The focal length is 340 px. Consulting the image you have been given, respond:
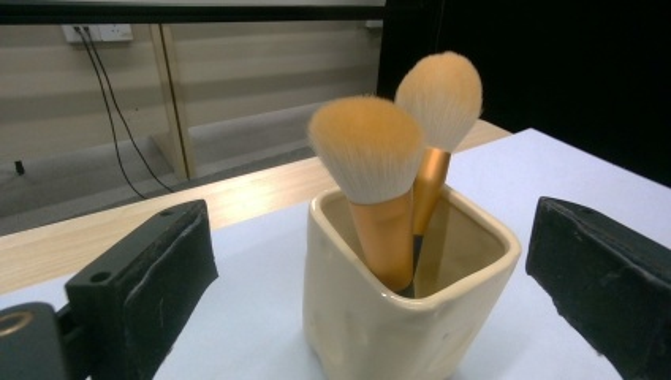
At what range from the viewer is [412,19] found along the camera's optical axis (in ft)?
3.992

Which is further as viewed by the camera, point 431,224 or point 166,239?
point 431,224

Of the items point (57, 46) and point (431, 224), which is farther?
point (57, 46)

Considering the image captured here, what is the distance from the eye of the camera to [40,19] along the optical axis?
2.174ft

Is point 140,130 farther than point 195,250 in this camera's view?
Yes

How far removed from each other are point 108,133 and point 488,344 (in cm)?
132.3

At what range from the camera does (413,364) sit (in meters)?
0.149

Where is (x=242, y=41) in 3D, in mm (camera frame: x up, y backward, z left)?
(564, -1303, 354)

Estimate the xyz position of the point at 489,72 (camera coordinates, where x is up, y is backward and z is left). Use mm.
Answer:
(378, -1093, -492)

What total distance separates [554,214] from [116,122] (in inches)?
53.95

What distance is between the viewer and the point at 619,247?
0.068 metres

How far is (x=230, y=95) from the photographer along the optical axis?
54.73 inches

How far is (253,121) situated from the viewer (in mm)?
1656

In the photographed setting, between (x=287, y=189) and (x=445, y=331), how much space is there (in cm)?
27.5

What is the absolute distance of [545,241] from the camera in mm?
87

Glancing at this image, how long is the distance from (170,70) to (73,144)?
399 millimetres

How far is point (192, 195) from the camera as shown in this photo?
37.0cm
